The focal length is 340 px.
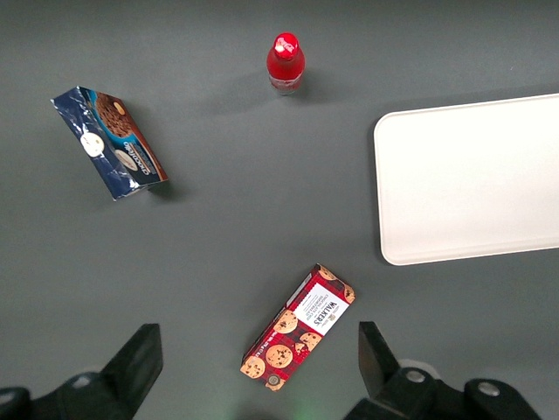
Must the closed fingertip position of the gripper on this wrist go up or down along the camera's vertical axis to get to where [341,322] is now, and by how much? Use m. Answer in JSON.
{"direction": "down", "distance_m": 0.116}

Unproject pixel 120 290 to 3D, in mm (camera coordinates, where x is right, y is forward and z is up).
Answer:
(-249, 522, -118)

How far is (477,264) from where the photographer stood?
50.1 cm

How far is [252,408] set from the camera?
0.567 metres

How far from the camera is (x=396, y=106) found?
45.6 cm

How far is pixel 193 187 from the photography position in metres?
0.488

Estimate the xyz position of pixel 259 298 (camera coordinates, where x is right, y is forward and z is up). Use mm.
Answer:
(-34, 521, -129)

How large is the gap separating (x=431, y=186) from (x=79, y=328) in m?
0.581

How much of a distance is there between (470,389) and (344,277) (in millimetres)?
420

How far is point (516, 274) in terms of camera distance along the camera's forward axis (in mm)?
505

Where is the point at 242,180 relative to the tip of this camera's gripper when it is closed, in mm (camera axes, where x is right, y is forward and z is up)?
(-44, 321, 101)

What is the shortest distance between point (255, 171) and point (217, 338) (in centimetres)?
27.2

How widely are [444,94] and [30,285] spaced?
66.9 cm

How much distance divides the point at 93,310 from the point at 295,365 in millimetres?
326

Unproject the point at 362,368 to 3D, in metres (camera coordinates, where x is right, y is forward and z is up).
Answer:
(0.034, 0.142, -0.065)

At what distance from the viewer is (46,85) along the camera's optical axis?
462 mm

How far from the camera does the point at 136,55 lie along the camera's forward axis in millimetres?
453

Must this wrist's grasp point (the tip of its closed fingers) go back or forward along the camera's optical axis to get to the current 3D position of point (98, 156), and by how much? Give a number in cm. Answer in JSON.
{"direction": "forward", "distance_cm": 21.2}

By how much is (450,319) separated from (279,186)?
0.335m

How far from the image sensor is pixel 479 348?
0.531m

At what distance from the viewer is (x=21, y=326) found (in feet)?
1.761

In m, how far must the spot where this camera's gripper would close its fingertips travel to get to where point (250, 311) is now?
0.377
